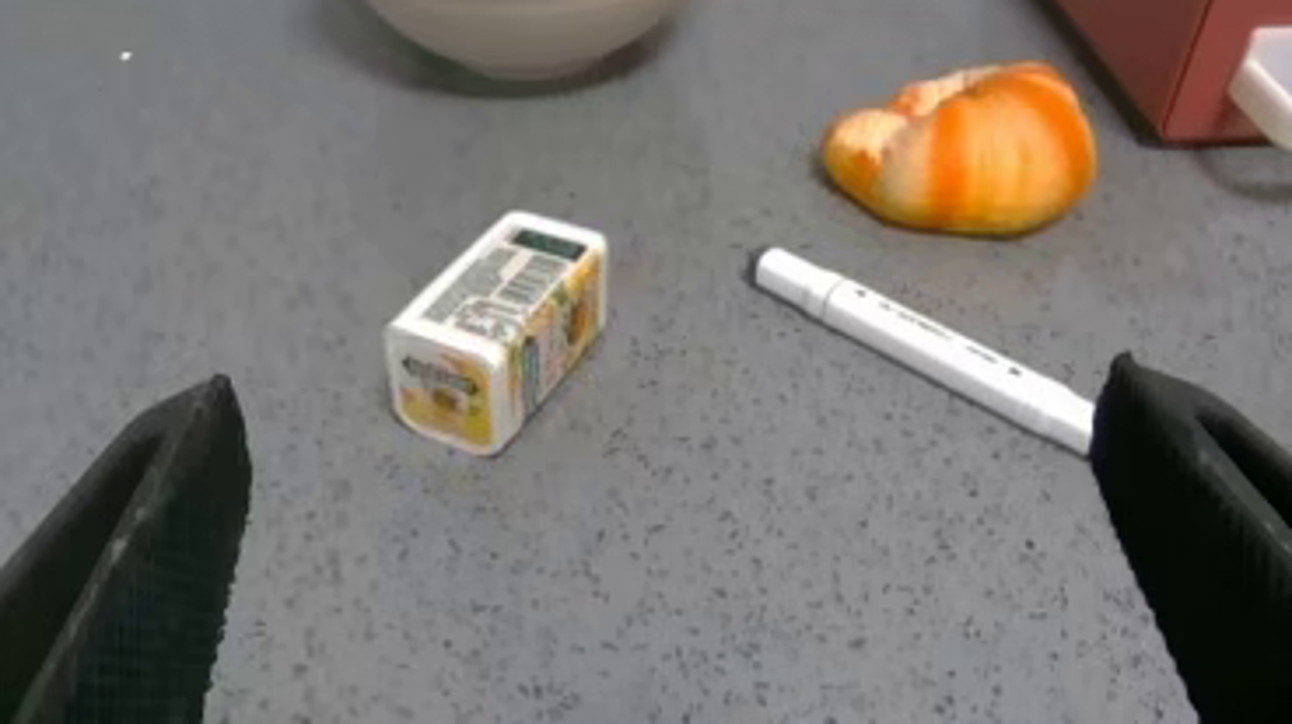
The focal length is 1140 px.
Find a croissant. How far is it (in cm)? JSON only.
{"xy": [971, 162], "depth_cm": 42.5}
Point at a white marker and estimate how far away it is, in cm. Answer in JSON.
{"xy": [919, 341], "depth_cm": 38.4}
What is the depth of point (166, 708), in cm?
9.5
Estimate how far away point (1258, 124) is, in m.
0.45
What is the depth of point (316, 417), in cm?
38.0
